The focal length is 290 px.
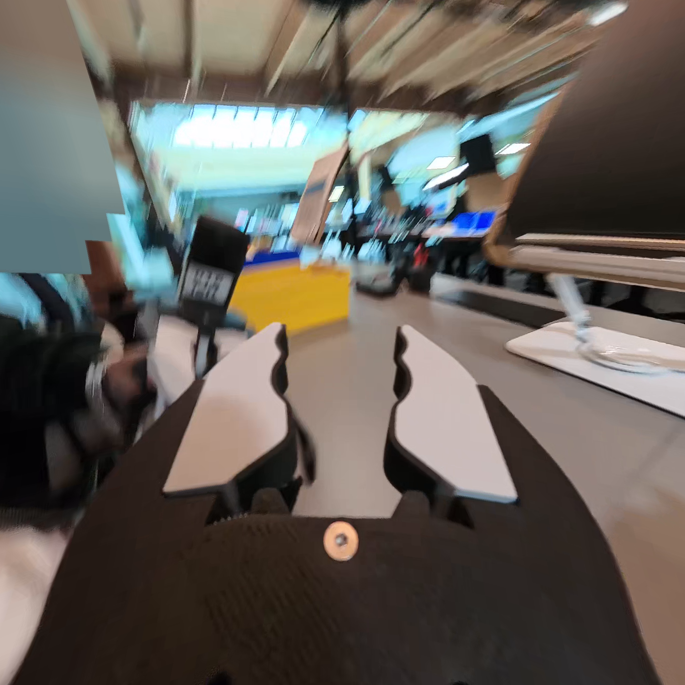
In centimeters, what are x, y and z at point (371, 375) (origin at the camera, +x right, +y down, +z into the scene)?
(3.9, 4.5, 39.2)

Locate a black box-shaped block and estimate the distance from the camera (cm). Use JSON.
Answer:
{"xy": [217, 248], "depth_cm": 24.9}

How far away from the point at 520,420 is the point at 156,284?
5647mm

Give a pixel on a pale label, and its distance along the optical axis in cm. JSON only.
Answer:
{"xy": [207, 285], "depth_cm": 27.1}

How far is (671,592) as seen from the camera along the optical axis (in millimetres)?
158

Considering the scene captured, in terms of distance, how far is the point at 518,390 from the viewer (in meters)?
0.332

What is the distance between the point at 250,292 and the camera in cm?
49.1

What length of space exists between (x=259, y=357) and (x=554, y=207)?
15.62 inches

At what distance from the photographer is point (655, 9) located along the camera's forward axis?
300 mm

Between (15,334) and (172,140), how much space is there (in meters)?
6.312

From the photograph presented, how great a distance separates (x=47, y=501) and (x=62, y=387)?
11.1 centimetres

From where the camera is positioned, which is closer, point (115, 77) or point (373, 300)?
point (373, 300)

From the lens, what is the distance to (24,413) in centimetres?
30.9

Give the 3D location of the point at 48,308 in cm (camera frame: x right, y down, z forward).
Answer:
(-82.6, -9.6, 80.7)

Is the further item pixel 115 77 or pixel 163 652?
pixel 115 77

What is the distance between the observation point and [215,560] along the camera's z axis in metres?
0.048

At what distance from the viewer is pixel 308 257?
1.620 m

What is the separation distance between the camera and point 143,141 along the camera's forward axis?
480.1 cm

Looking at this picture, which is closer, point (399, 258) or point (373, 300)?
point (373, 300)
